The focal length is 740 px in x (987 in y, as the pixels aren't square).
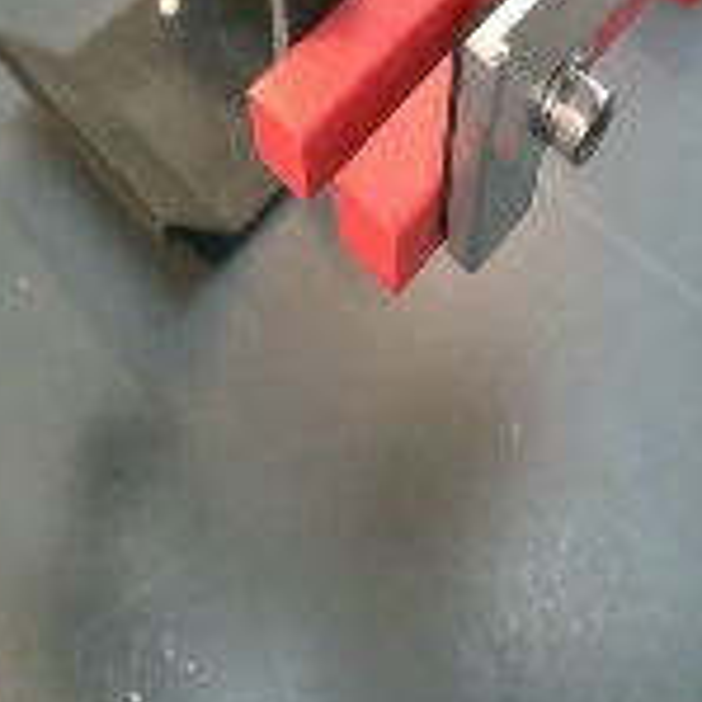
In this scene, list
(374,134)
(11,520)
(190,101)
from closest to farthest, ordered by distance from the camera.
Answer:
(374,134)
(11,520)
(190,101)

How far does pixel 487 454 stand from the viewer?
0.832ft

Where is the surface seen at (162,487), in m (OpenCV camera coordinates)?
(-0.064, 0.035, 0.257)

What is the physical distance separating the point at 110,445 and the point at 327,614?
0.296ft

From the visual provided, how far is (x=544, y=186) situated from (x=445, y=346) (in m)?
0.071

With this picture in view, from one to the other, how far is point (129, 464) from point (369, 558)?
8.8 centimetres

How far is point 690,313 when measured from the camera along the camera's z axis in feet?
0.886

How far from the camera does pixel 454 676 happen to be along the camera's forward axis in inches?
8.94

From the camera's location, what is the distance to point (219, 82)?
321mm

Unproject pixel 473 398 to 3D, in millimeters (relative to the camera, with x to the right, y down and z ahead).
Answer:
(44, 12, 262)

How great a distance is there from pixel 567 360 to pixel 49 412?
18.9 centimetres

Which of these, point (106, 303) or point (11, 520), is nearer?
point (11, 520)

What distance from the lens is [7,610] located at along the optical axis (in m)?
0.243

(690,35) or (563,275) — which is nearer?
(563,275)

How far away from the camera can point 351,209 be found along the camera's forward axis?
0.130 meters

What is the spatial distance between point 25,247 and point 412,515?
0.585 feet

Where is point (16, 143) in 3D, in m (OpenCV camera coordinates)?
(-0.149, -0.070, 0.325)

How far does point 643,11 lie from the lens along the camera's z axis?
13.19 inches

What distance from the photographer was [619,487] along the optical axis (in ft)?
0.808

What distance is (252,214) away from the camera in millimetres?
292

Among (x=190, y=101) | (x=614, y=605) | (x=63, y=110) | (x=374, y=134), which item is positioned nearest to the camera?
(x=374, y=134)

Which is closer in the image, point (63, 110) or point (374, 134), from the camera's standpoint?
point (374, 134)

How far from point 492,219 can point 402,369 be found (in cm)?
14.5
